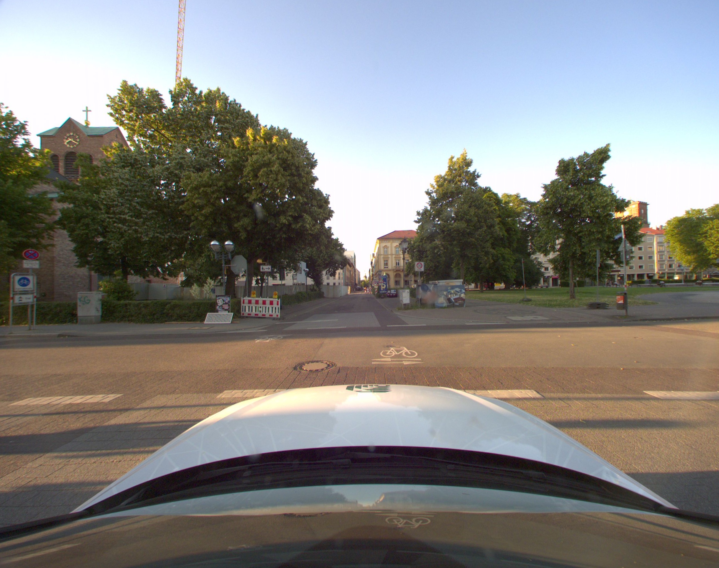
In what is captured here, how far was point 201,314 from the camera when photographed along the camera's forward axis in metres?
12.7

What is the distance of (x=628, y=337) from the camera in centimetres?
693

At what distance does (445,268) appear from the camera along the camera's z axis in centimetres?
5558

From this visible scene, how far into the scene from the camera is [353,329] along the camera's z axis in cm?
923

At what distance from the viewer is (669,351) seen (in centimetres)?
561

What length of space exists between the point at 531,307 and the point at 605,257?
6.66 metres

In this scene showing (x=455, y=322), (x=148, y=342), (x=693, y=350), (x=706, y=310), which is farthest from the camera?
(x=706, y=310)

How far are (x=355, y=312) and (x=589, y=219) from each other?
16425 mm

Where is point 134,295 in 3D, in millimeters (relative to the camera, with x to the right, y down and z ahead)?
(-14617, 808, 17062)

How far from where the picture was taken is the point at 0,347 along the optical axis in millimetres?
7726

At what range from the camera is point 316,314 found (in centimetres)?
1678

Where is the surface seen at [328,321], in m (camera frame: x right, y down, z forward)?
(-1.70, 1.77, 12.46)

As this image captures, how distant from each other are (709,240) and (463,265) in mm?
75151

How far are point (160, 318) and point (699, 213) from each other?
390 feet

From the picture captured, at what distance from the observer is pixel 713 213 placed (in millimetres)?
69938

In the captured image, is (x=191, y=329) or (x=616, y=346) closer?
(x=616, y=346)

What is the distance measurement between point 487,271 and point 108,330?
35.6 meters

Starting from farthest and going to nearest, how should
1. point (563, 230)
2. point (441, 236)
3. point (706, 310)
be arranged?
point (441, 236)
point (563, 230)
point (706, 310)

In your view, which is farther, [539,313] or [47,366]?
[539,313]

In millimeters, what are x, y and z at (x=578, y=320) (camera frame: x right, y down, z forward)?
(8475, 1500, 10653)

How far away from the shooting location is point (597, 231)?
15.5m

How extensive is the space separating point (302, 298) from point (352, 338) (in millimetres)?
21875

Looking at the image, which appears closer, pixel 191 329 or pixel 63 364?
pixel 63 364
